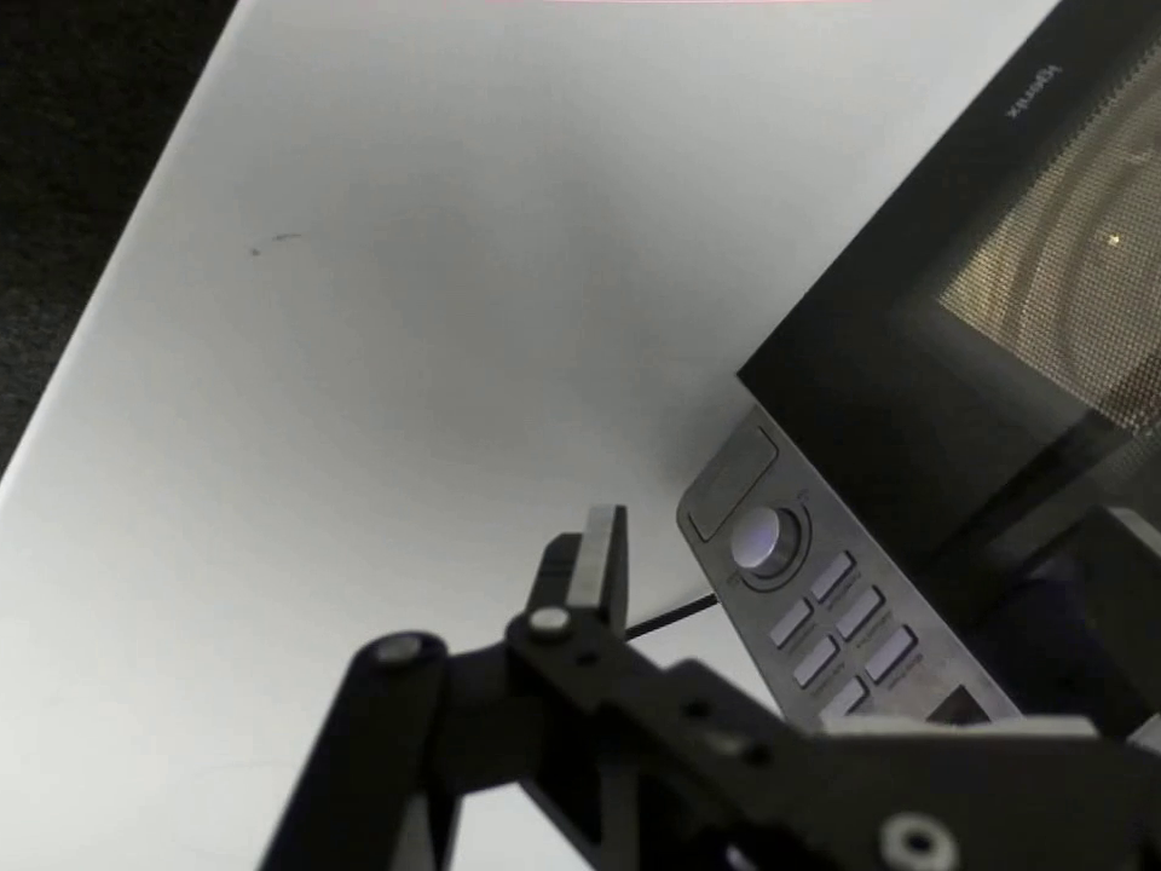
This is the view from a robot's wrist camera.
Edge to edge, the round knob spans 32 mm.
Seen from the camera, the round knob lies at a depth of 364 mm.
